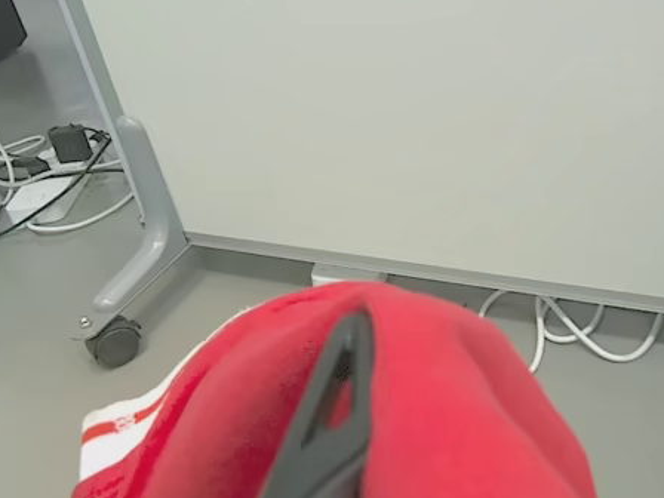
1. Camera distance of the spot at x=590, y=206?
The estimated depth of the spot at x=590, y=206 from the camera is 68.3 cm.
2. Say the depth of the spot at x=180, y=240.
The range from the camera to the spot at x=180, y=240 is 98.4 cm.
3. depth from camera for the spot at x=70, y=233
The camera is separated from the spot at x=70, y=233 by 120.8 cm.
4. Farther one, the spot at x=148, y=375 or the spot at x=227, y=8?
Of the spot at x=148, y=375 and the spot at x=227, y=8, the camera is farther from the spot at x=148, y=375.
